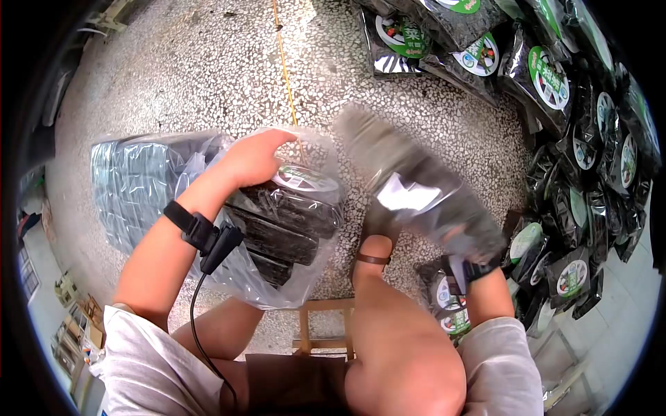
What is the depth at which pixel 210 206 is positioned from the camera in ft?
0.660

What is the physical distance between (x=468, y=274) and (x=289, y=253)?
297mm

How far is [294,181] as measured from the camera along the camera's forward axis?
0.322m

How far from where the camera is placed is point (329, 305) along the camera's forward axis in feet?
2.037

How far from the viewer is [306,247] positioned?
1.099 ft

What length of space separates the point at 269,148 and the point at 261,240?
0.486ft

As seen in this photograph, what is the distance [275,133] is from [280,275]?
0.771 feet

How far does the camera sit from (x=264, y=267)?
35.1 centimetres

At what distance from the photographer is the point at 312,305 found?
1.913 feet

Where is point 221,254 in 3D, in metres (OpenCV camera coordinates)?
(-0.154, 0.043, 0.237)

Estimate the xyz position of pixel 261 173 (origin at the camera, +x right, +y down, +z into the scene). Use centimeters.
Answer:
(-10.0, -5.9, 24.8)

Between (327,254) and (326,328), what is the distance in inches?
13.18

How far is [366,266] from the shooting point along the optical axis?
47.0 centimetres

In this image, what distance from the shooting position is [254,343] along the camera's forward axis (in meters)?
0.779

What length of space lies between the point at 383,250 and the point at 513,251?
435mm

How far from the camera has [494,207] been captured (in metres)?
0.503

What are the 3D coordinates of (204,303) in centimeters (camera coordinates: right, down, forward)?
(-55.2, 33.0, 67.0)
